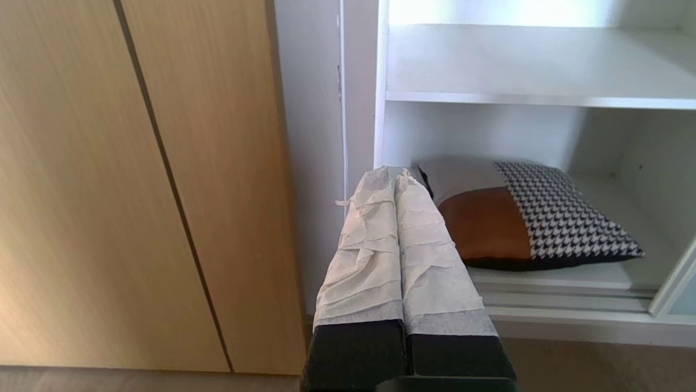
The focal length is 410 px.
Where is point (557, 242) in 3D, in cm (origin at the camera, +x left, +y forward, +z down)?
(-47.6, 92.7, 10.7)

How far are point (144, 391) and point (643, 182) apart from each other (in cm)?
140.2

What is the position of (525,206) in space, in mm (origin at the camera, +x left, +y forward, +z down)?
(-432, 1002, 26)

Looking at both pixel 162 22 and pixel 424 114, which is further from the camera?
pixel 424 114

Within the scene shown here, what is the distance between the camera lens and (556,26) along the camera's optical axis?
1082 mm

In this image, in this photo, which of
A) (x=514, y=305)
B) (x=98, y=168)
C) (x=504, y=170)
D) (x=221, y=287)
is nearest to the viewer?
(x=98, y=168)

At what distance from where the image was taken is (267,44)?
45.9cm

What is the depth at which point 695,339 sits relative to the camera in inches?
35.63

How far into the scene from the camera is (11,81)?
1.636 feet

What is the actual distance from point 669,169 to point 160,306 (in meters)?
1.266

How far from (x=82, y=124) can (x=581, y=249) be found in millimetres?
975

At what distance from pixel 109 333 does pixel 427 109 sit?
0.980 meters

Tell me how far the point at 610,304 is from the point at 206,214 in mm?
895

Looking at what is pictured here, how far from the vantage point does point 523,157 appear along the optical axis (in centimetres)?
134.1

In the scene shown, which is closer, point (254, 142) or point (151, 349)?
point (254, 142)

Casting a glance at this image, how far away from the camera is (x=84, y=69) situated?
48.4 centimetres

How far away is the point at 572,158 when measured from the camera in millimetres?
1329

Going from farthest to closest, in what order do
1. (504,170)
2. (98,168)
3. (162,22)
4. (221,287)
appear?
(504,170) > (221,287) > (98,168) > (162,22)

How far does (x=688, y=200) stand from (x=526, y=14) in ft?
2.025

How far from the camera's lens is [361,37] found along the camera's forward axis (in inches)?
22.65

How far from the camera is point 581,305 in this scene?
0.923 meters

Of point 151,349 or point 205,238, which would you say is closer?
point 205,238

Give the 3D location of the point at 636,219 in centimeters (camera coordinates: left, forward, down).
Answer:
(-81.5, 114.9, 6.7)
